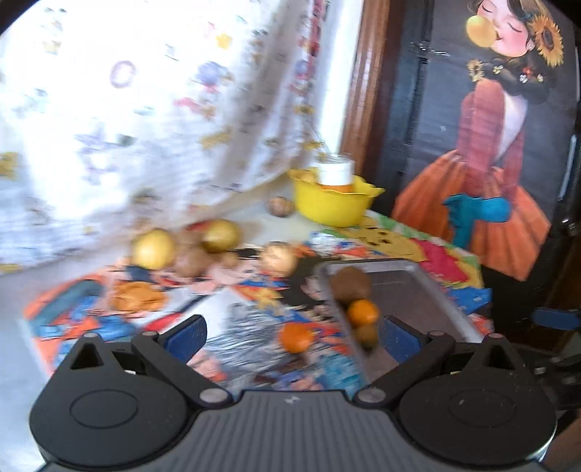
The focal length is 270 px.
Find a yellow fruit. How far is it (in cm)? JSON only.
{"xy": [154, 248], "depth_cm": 33.1}
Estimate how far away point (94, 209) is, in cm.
23.0
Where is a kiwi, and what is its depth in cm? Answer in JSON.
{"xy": [349, 284], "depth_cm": 34.7}
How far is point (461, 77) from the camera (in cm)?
60.9
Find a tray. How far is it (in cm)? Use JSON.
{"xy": [404, 292], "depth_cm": 40.1}
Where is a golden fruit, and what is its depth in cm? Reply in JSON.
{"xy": [222, 235], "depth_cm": 40.7}
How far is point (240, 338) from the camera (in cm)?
27.2
